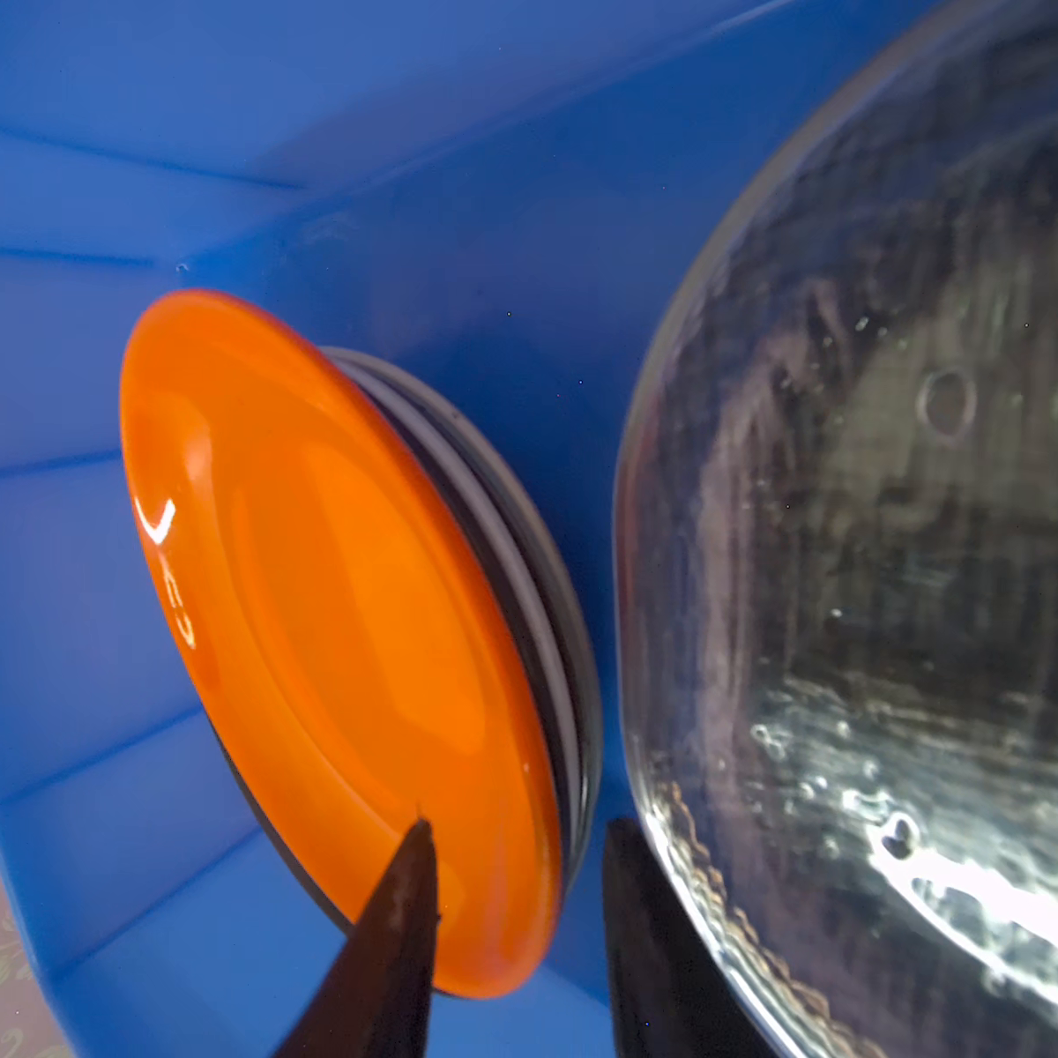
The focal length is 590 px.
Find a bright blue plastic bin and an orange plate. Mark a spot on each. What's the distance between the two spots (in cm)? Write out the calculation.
Bright blue plastic bin: pixel (46, 192), depth: about 14.2 cm
Orange plate: pixel (339, 629), depth: about 15.9 cm
Offset across the image: about 12.0 cm
Depth offset = 15.9 - 14.2 = 1.7 cm
Straight-line distance = sqrt(offset across the image^2 + depth offset^2) = sqrt(12.0^2 + 1.7^2) = 12.1 cm
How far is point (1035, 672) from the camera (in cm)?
7.7
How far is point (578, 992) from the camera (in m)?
0.174
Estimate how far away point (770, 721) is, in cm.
9.6
